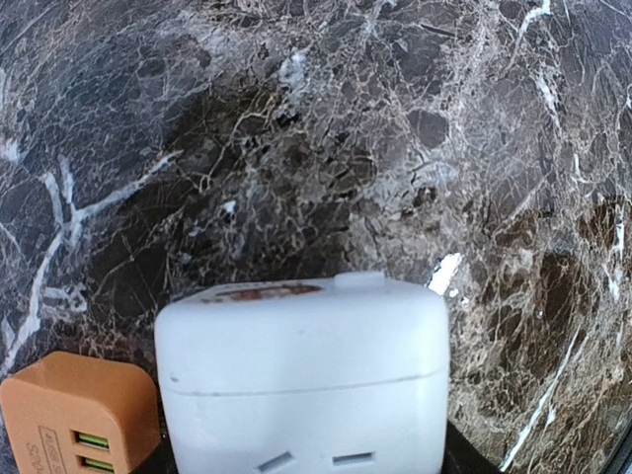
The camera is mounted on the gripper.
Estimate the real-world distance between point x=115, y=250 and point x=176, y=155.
39 millimetres.

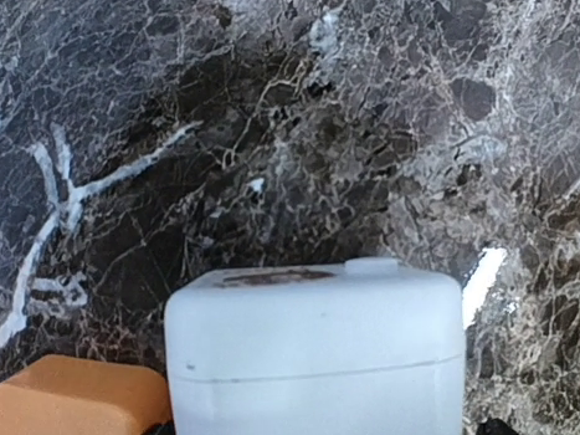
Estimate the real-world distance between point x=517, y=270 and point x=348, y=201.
64 millimetres.

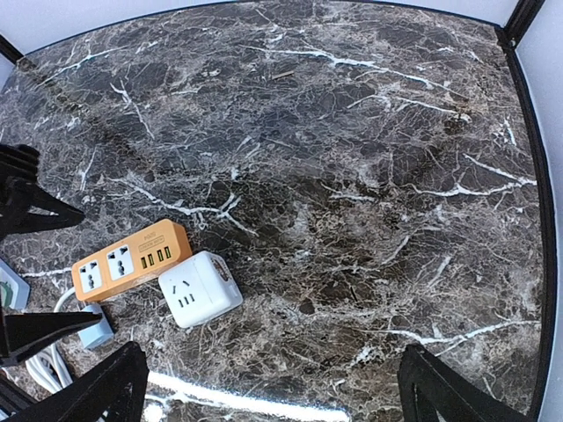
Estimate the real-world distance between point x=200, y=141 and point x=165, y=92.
112 millimetres.

